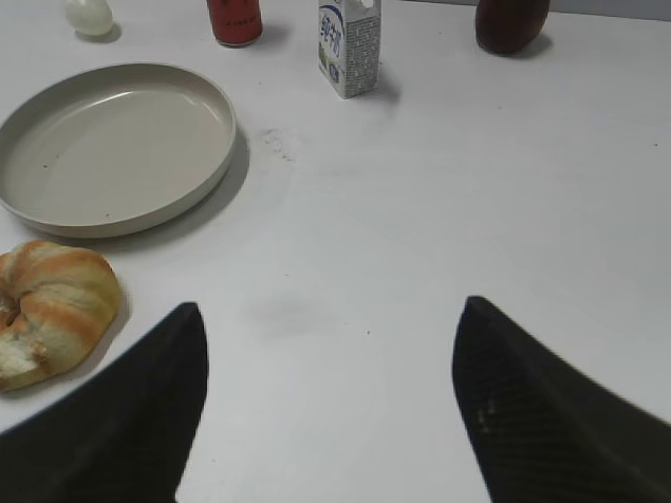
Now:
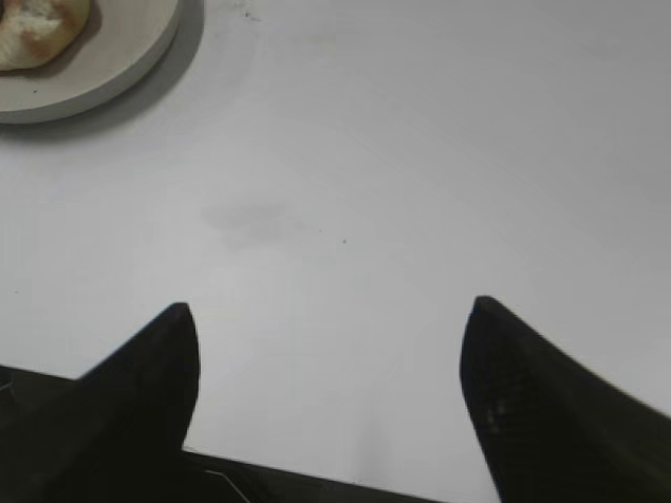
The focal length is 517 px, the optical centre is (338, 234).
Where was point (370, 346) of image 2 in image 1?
[395, 430]
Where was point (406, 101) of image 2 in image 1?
[418, 219]
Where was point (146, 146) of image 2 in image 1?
[196, 257]
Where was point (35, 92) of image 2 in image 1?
[108, 215]
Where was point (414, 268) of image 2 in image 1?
[434, 358]
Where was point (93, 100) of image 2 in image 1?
[157, 219]
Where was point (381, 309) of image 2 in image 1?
[405, 395]
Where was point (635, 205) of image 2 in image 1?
[632, 302]
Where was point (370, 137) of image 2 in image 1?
[389, 248]
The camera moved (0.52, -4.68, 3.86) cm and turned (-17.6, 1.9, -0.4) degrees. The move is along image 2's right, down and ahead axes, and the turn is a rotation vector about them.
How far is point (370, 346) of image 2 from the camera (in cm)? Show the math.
Same point in image 1: (395, 430)
Lens distortion: small
Without the rotation = (395, 430) rotated by (17.6, -1.9, 0.4) degrees = (374, 263)
Parallax in y = 263 - 346 = -83 px
Pixels from centre = 263 - 234 = 29 px
Depth = (focal length * move down - pixels from centre * move ahead) / parallax = (517 * (-4.68) - 29 * 3.86) / (-83) = (-2419.56 - 111.94) / (-83) = -2531.5 / (-83) = 30.5 cm
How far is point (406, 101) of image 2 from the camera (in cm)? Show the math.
Same point in image 1: (418, 219)
Lens distortion: small
Without the rotation = (418, 219) rotated by (17.6, -1.9, 0.4) degrees = (405, 54)
Parallax in y = 54 - 101 = -47 px
Pixels from centre = 54 - 234 = -180 px
Depth = (focal length * move down - pixels from centre * move ahead) / parallax = (517 * (-4.68) - (-180) * 3.86) / (-47) = (-2419.56 - (-694.8)) / (-47) = -1724.76 / (-47) = 36.7 cm
